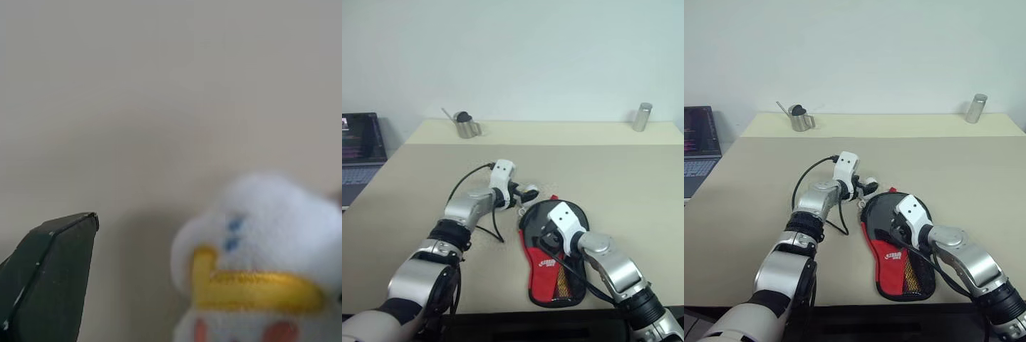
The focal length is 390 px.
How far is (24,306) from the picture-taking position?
62mm

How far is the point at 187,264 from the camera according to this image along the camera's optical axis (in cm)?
10.9

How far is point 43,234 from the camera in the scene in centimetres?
7.8

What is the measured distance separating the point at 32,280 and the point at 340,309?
0.237ft

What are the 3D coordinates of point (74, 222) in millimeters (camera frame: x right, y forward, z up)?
(-22, 88, -12)

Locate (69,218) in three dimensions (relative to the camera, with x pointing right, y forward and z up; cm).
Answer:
(-2.4, 9.2, -1.1)

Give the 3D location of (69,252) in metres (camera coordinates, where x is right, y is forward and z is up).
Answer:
(-0.021, 0.081, -0.017)

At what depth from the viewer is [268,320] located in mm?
91

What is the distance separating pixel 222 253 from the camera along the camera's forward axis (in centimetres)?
10.0

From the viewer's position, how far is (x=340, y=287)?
0.093m

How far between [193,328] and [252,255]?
2.5 cm

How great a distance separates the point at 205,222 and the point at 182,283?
0.019 metres

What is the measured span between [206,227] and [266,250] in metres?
0.019

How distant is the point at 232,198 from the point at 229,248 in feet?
0.048

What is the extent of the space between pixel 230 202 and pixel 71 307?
4.9 centimetres

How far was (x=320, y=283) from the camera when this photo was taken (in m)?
0.093

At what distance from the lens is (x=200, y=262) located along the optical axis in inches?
4.07

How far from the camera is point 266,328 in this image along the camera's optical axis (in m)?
0.091
